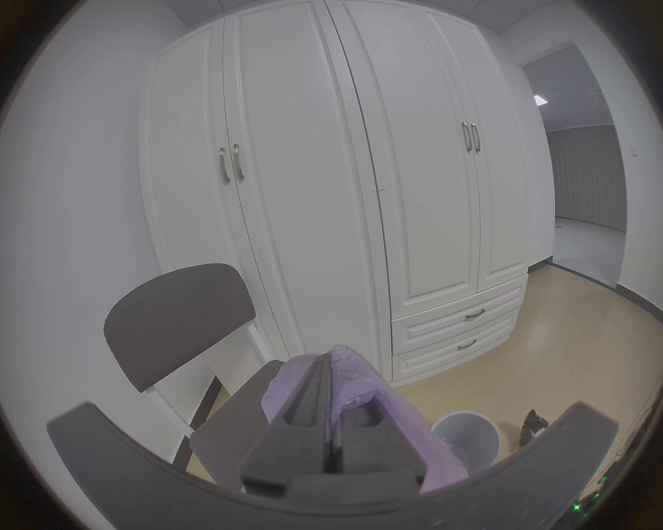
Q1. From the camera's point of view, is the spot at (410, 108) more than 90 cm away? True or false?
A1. false

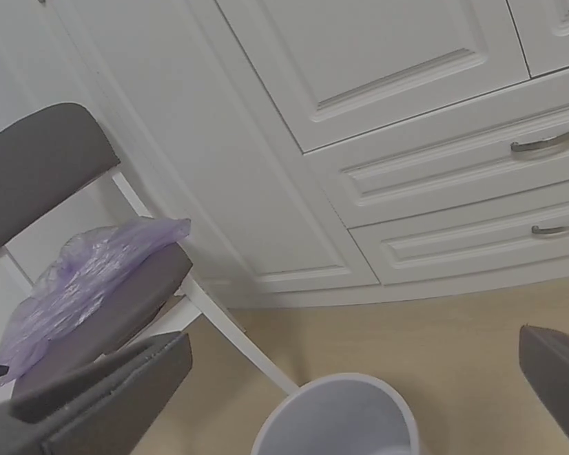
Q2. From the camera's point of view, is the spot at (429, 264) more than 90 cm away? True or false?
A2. false

